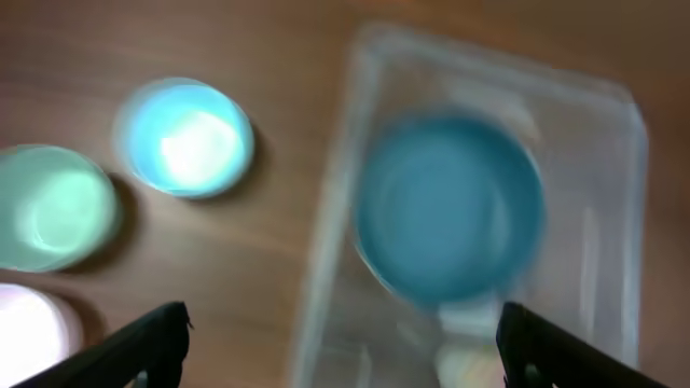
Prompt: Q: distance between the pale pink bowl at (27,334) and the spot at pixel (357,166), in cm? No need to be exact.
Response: 38

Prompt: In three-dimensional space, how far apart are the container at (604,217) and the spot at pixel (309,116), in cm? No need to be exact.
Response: 40

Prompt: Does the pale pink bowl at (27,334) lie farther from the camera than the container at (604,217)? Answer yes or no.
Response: No

